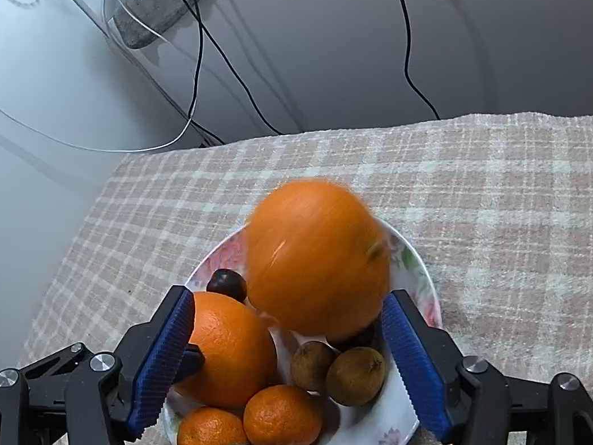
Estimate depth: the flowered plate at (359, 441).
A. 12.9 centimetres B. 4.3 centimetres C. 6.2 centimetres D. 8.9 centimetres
A. 12.9 centimetres
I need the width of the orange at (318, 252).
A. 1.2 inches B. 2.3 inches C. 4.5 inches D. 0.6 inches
B. 2.3 inches
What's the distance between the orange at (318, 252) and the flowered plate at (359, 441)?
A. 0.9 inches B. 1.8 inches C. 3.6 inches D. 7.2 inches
C. 3.6 inches
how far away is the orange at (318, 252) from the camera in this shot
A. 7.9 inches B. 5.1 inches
B. 5.1 inches
